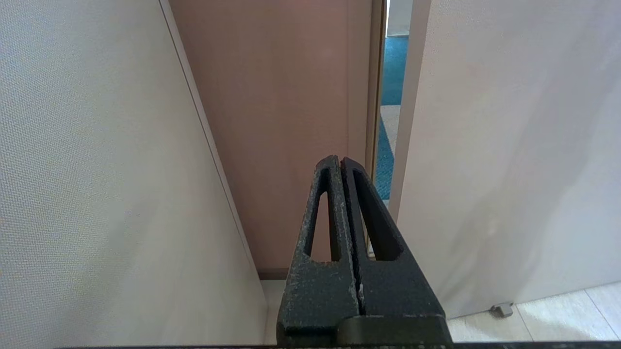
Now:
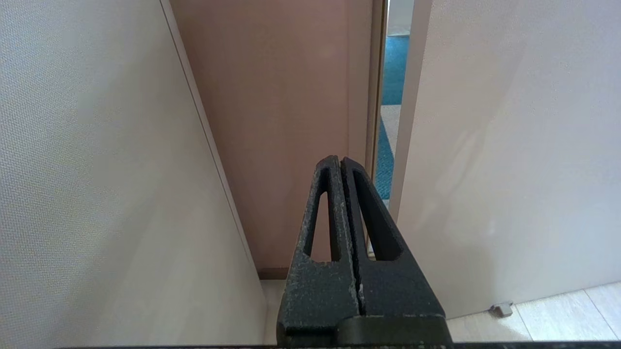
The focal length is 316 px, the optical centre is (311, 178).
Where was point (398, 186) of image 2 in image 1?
[398, 186]
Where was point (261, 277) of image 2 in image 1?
[261, 277]
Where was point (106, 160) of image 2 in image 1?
[106, 161]
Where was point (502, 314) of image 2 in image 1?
[503, 314]
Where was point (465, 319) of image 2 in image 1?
[466, 319]
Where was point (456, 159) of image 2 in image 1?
[455, 159]
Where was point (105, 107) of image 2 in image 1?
[105, 108]
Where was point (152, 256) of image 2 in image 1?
[152, 256]
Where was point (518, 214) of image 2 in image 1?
[518, 214]
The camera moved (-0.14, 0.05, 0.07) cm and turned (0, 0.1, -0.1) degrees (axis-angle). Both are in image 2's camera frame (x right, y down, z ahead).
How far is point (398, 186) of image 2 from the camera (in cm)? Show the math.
Same point in image 1: (398, 186)
Lens distortion: small
With the camera's turn undone = (398, 186) rotated by (0, -0.1, 0.1) degrees = (397, 186)
Shift in x = 397 - 398 = -1 px, too small to triangulate
Estimated depth ≈ 57.1 cm
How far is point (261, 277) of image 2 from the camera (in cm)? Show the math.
Same point in image 1: (261, 277)
Lens distortion: small
With the camera's turn undone = (261, 277) rotated by (0, -0.1, 0.1) degrees = (260, 277)
Shift in x = 260 - 261 = -1 px, too small to triangulate
Estimated depth ≈ 97.2 cm
